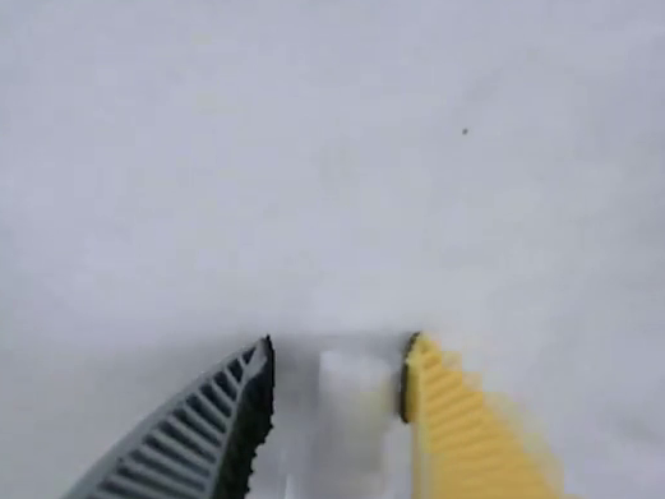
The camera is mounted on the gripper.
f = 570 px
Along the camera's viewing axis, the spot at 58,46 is 10.1 centimetres out.
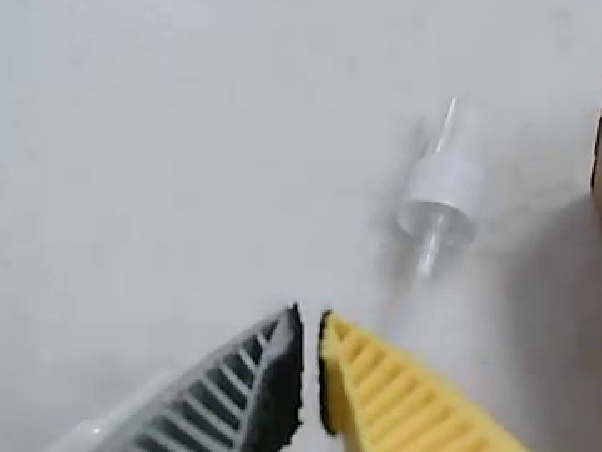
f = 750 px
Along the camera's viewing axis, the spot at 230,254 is 23.7 centimetres out.
